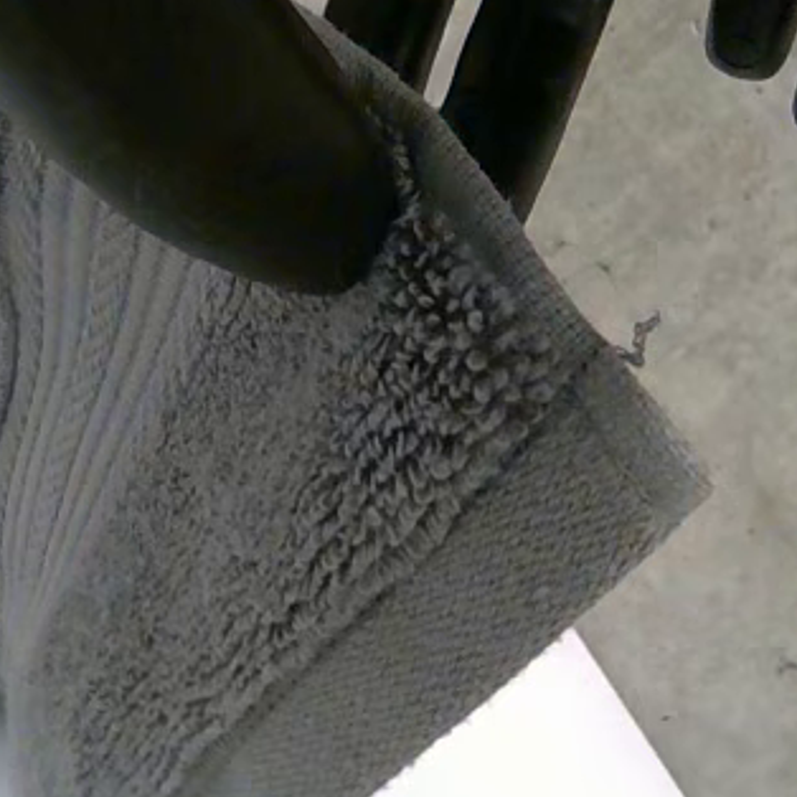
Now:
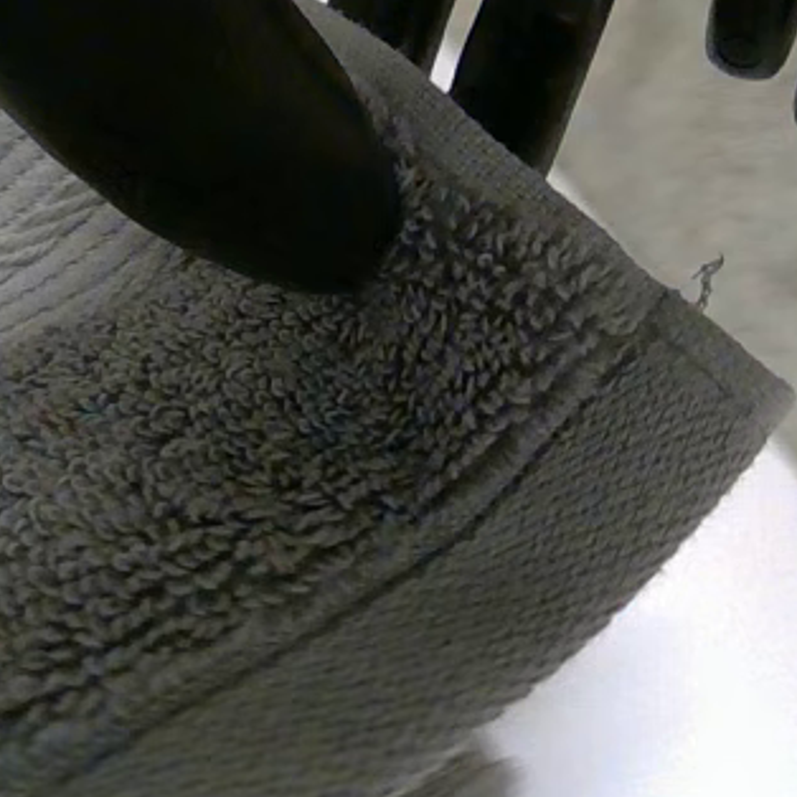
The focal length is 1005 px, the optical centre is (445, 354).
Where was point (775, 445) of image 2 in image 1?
hidden
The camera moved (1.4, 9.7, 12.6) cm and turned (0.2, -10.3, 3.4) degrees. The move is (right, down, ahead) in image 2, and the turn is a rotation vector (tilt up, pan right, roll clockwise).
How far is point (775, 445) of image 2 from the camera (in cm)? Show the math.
Match in image 1: hidden, so can't triangulate
Depth by eye ≈ 55.3 cm
